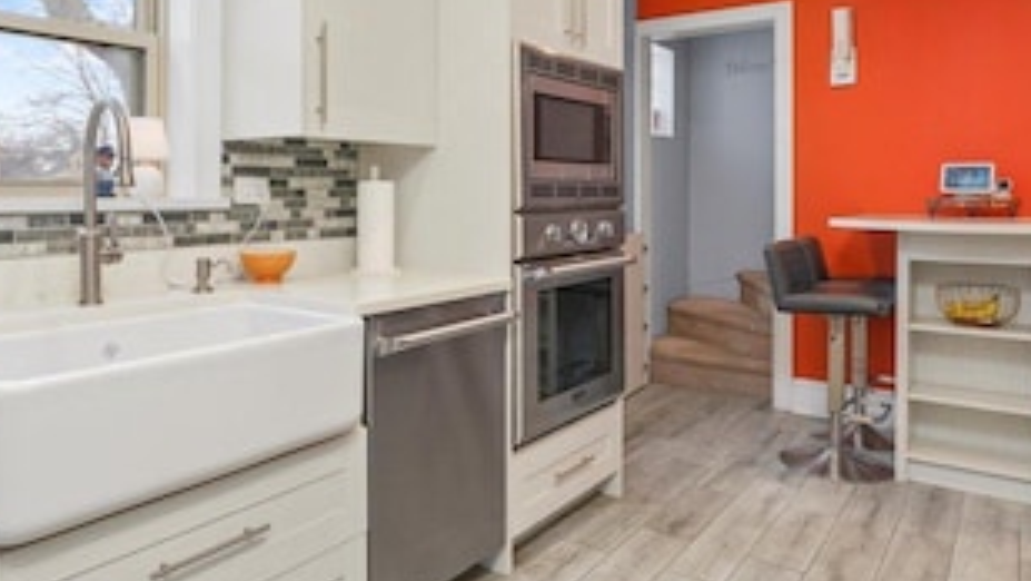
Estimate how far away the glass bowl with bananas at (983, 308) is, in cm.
302.9
